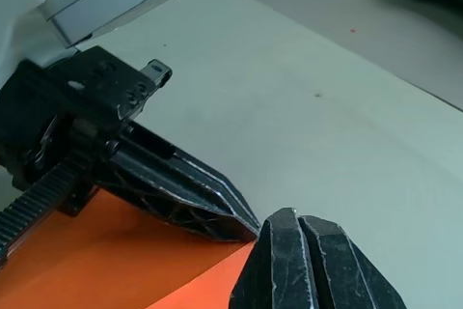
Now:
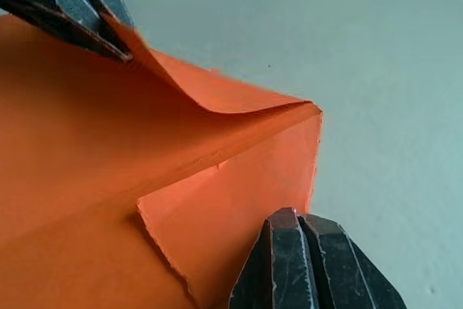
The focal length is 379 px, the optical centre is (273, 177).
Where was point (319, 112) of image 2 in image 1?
hidden
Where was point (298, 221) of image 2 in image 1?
on the gripper
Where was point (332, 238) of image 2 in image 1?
on the gripper
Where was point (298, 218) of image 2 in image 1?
on the gripper
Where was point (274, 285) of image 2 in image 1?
on the gripper
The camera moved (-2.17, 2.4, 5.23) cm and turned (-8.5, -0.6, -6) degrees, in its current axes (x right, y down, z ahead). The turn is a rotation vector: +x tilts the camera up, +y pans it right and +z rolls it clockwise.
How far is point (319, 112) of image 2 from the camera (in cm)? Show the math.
Same point in image 1: hidden, so can't triangulate
Estimated depth ~ 13.1 cm
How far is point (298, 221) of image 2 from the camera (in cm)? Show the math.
Same point in image 1: it moves with the camera, so can't triangulate
Estimated depth ~ 8.5 cm
